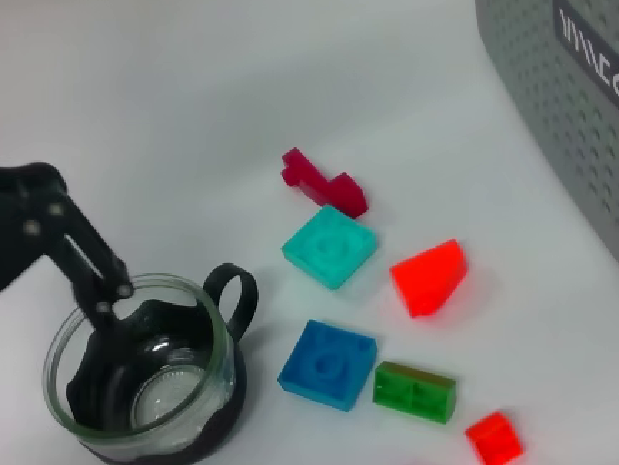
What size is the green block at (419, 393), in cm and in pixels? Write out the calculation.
Real size ≈ 3.4 cm
Edge pixels: (374, 379), (455, 404)
Apparent size = √((455 − 374)² + (404 − 379)²) = 85 px
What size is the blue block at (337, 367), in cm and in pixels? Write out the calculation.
Real size ≈ 3.3 cm
Edge pixels: (294, 351), (366, 378)
Apparent size = √((366 − 294)² + (378 − 351)²) = 77 px
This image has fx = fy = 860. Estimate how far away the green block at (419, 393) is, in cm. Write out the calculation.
Depth = focal length × real size / apparent size = 860 × 3.4 / 85 = 34.4 cm
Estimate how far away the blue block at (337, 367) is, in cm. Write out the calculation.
Depth = focal length × real size / apparent size = 860 × 3.3 / 77 = 36.9 cm
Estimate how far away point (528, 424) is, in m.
0.333
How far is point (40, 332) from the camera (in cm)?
41.9
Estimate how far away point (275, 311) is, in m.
0.392
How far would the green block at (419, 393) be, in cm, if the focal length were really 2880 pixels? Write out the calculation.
Depth = focal length × real size / apparent size = 2880 × 3.4 / 85 = 115.2 cm
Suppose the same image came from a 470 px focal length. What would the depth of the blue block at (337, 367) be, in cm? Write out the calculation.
Depth = focal length × real size / apparent size = 470 × 3.3 / 77 = 20.1 cm
